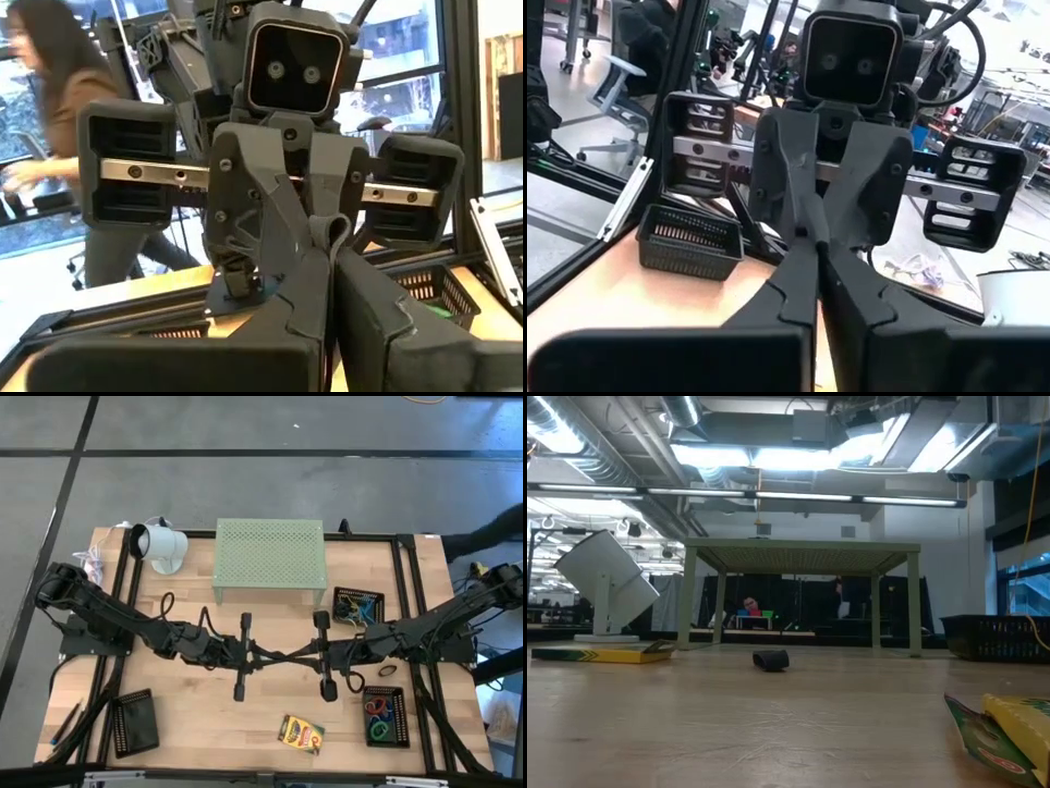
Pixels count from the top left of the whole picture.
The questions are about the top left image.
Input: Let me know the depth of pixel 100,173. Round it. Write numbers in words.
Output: seven inches
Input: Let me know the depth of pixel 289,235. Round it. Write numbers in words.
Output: five inches
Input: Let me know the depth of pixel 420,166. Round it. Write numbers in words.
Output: eight inches
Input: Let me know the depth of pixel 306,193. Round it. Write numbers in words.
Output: six inches
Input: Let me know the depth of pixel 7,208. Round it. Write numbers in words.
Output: seventy-three inches
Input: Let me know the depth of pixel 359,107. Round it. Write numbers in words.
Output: one hundred twenty-nine inches
